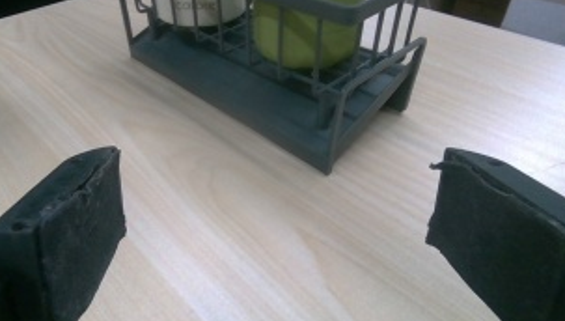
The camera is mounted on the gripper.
From the camera's viewpoint, the closer of the spot at column 312, row 101 and the spot at column 411, row 209 is the spot at column 411, row 209.
Of the spot at column 541, row 139 and the spot at column 418, row 307, the shallower in depth is the spot at column 418, row 307.
Taking the spot at column 502, row 288 as the reference, the spot at column 524, row 139 is farther away by 0.207 m.
The spot at column 185, row 27 appears at a camera distance of 0.301 m.
The estimated distance from the spot at column 411, row 209 to the spot at column 418, row 307 is 0.059 m.
